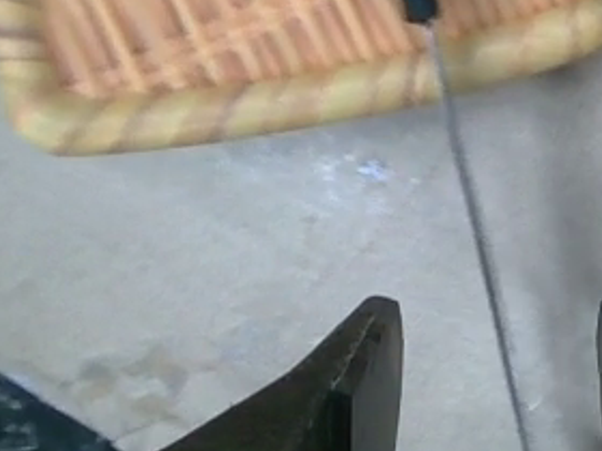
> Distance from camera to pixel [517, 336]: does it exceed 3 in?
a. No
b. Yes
b
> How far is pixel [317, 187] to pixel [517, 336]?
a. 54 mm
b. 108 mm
a
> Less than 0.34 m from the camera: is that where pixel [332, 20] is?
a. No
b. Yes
b
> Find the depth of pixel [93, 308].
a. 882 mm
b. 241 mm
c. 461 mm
b
